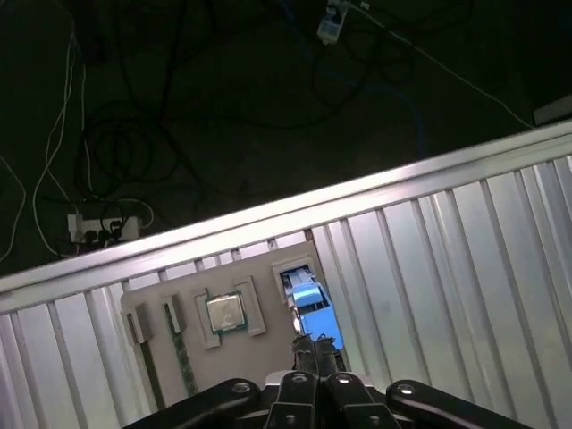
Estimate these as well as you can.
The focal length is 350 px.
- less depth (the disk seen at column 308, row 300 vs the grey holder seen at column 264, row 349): the disk
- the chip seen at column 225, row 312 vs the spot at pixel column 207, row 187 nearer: the chip seen at column 225, row 312
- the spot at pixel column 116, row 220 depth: 116 cm
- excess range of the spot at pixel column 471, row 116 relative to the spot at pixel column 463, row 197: 85 cm
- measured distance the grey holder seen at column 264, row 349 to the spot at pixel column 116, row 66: 118 cm
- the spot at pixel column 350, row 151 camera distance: 121 cm
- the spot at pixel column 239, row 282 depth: 35 cm
